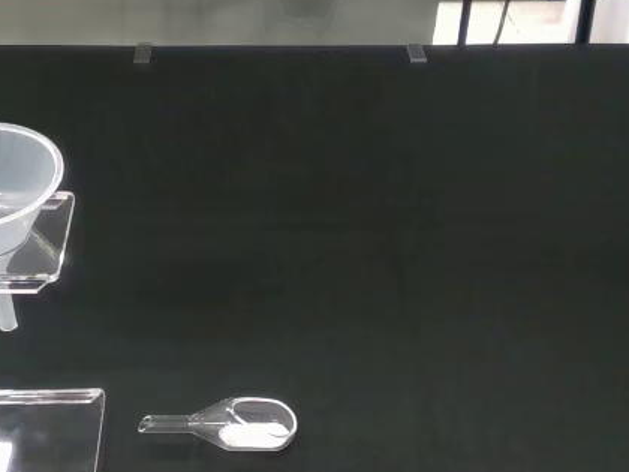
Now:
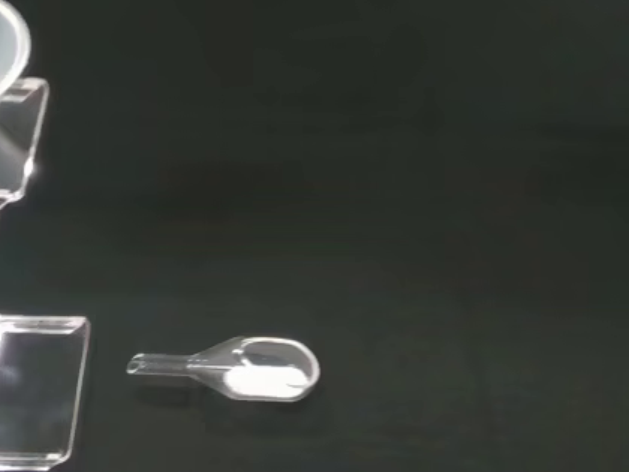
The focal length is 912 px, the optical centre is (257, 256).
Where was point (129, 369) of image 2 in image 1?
[140, 428]
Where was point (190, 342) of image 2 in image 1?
[189, 405]
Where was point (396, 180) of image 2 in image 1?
[363, 267]
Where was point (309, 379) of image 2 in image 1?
[289, 432]
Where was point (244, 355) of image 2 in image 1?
[235, 413]
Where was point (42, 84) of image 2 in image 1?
[70, 195]
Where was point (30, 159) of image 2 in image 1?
[63, 252]
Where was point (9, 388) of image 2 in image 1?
[40, 449]
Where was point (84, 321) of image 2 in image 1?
[101, 392]
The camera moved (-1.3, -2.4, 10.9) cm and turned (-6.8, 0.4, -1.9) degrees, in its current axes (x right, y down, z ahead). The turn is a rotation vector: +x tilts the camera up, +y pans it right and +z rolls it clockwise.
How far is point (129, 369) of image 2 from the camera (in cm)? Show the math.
In image 1: (140, 428)
Lens distortion: small
With the camera's turn undone = (140, 428) rotated by (6.8, -0.4, 1.9) degrees = (132, 314)
Shift in y = 314 - 369 = -55 px
Pixels from centre = 314 - 256 = 58 px
Depth = (focal length * move down - pixels from centre * move ahead) / shift = (912 * (-2.4) - 58 * 10.9) / (-55) = (-2188.8 - 632.2) / (-55) = -2821 / (-55) = 51.3 cm
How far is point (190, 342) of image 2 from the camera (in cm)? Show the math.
In image 1: (189, 405)
Lens distortion: small
With the camera's turn undone = (189, 405) rotated by (6.8, -0.4, 1.9) degrees = (180, 293)
Shift in y = 293 - 342 = -49 px
Pixels from centre = 293 - 256 = 37 px
Depth = (focal length * move down - pixels from centre * move ahead) / shift = (912 * (-2.4) - 37 * 10.9) / (-49) = (-2188.8 - 403.3) / (-49) = -2592.1 / (-49) = 52.9 cm
